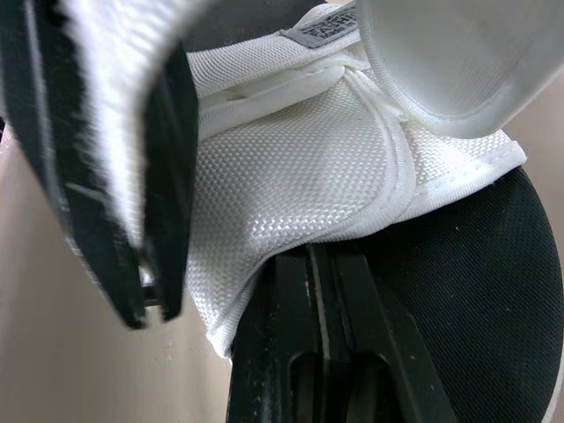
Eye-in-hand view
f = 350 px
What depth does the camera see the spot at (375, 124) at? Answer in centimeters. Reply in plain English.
The spot at (375, 124) is at a depth of 9.1 cm.
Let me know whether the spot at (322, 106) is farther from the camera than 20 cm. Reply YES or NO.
NO.
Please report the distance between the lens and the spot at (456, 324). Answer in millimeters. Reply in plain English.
From the viewpoint of this photo, the spot at (456, 324) is 86 mm away.
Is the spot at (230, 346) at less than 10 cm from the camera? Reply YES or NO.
YES.
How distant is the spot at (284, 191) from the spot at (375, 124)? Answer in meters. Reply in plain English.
The Euclidean distance from the spot at (375, 124) to the spot at (284, 191) measures 0.034 m.
